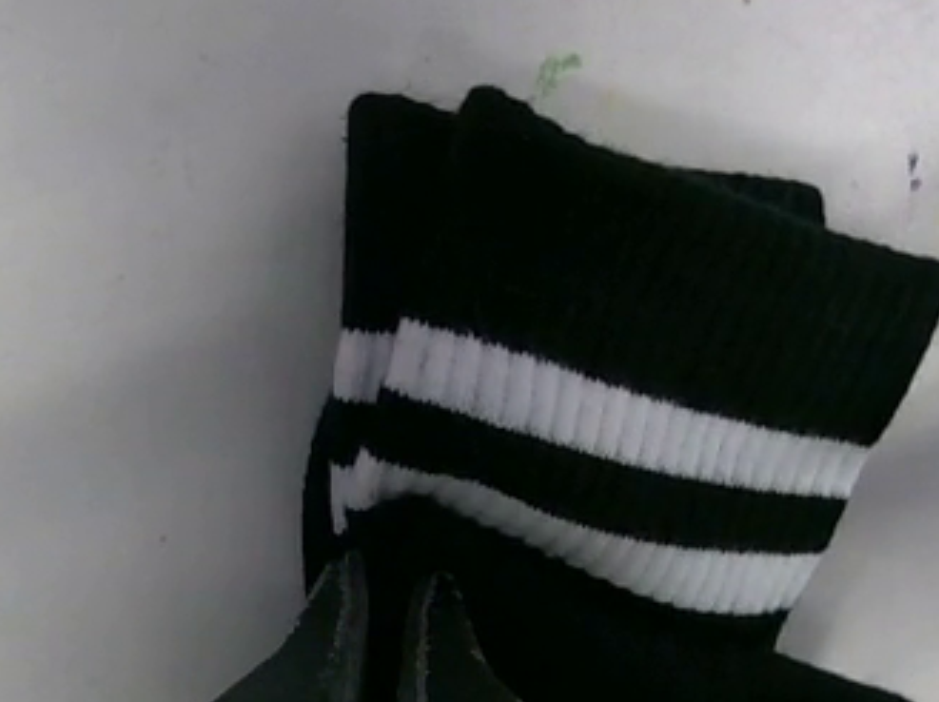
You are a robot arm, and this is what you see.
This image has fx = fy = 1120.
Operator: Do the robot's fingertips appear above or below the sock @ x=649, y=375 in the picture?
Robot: The robot's fingertips appear below the sock @ x=649, y=375 in the picture.
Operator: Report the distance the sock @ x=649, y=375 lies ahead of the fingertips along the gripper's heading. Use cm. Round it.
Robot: 2 cm or so.
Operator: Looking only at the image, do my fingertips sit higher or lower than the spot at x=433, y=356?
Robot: In the image, the fingertips appear lower than the spot at x=433, y=356.
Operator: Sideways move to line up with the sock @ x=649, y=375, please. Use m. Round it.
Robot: Roughly 0.03 m to the right for the sock @ x=649, y=375.
